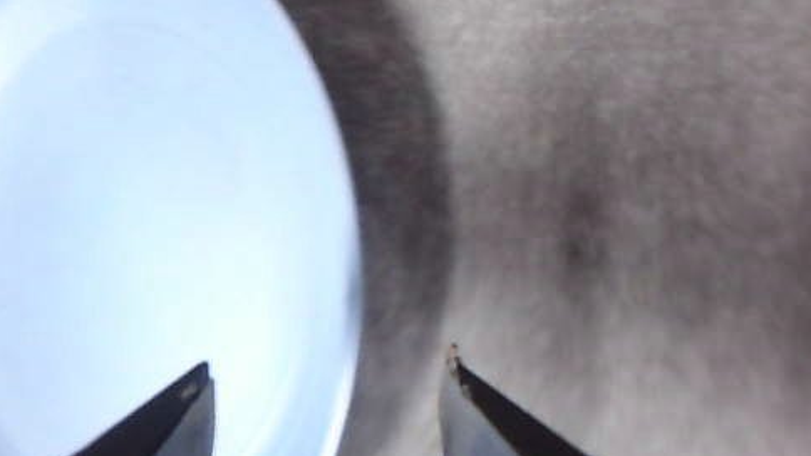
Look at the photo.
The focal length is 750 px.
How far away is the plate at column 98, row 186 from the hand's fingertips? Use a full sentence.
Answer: The distance separating the plate from the fingertips is 0.128 meters.
